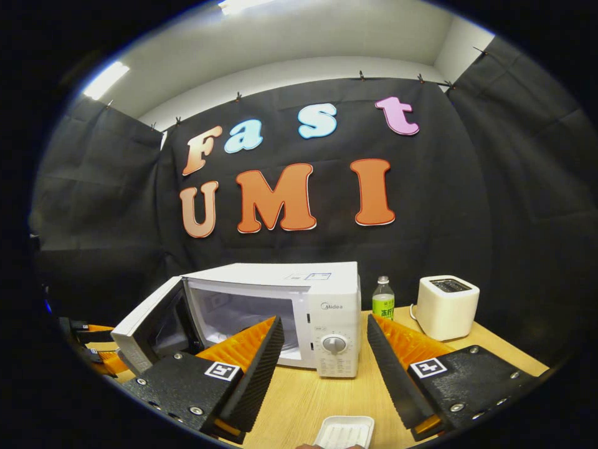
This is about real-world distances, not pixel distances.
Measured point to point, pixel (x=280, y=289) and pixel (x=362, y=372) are 29.5 cm apart.
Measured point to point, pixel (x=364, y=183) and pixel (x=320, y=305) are 59.1 cm apart.
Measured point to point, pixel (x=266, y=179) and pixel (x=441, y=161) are 76.9 cm apart.
